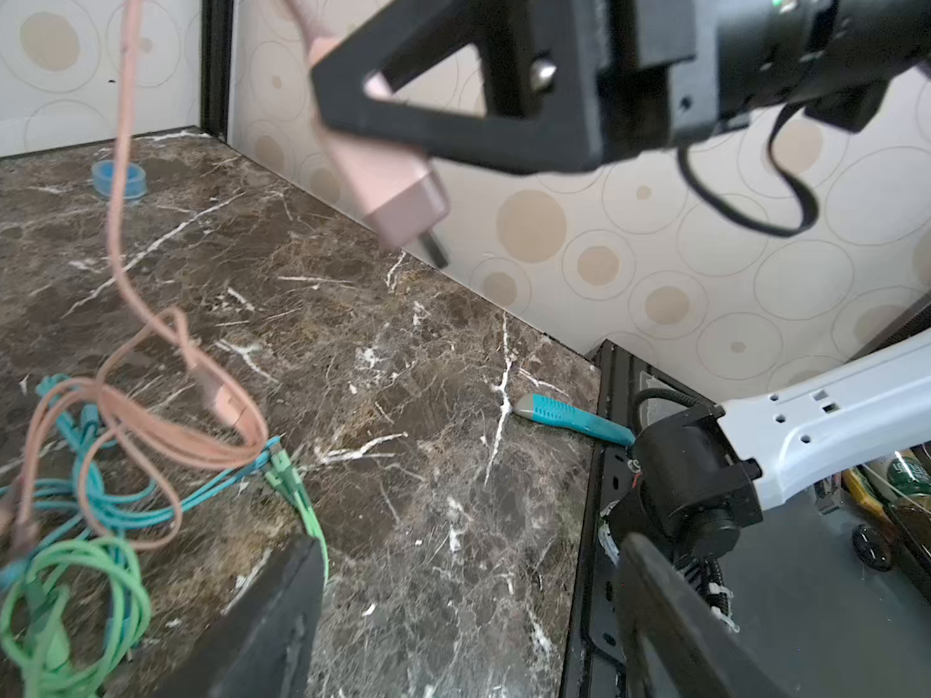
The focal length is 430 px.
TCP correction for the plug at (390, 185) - 2.2 centimeters to the left / 6.3 centimeters up
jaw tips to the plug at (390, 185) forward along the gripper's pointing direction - 7.2 centimeters
